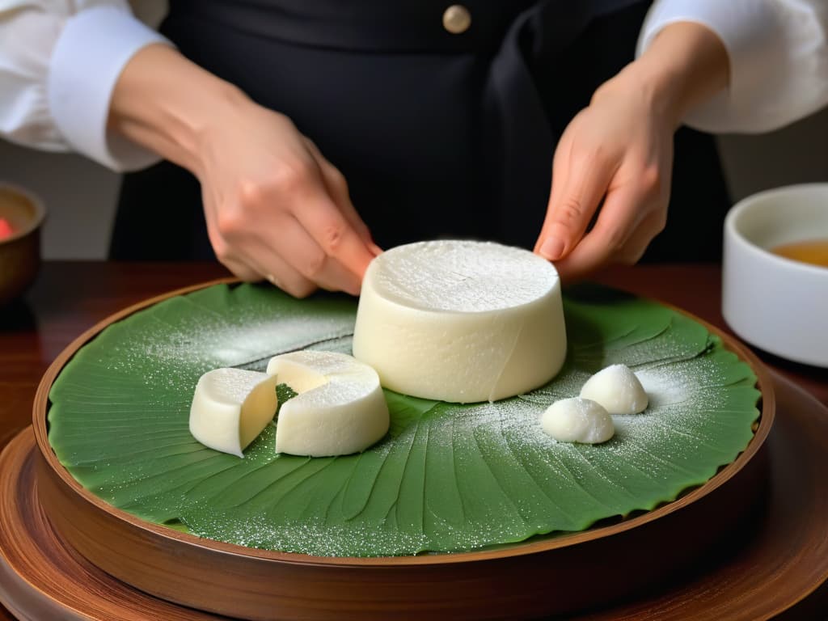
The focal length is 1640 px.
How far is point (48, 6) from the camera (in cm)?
123.7
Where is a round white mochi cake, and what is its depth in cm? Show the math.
Pixel: (461, 321)
Edges: (356, 314), (563, 326)
Apparent size = √((563 - 356)² + (326 - 314)²) = 207 px
True size ≈ 12.7 cm
Distance = focal length · true size / apparent size = 1640 · 12.7 / 207 = 100.6 cm
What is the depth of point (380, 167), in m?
1.319
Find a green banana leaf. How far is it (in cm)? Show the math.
Pixel: (421, 443)
Edges: (48, 433), (749, 433)
Apparent size = 749 - 48 = 701 px
True size ≈ 40.0 cm
Distance = focal length · true size / apparent size = 1640 · 40.0 / 701 = 93.6 cm
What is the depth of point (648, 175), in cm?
110.5
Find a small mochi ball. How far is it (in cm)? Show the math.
Pixel: (578, 421)
Edges: (541, 416), (614, 426)
Apparent size = √((614 - 541)² + (426 - 416)²) = 74 px
True size ≈ 4.3 cm
Distance = focal length · true size / apparent size = 1640 · 4.3 / 74 = 95.3 cm
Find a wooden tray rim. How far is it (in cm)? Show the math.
Pixel: (390, 560)
Edges: (37, 446), (732, 476)
Apparent size = √((732 - 37)² + (476 - 446)²) = 696 px
True size ≈ 37.3 cm
Distance = focal length · true size / apparent size = 1640 · 37.3 / 696 = 87.9 cm
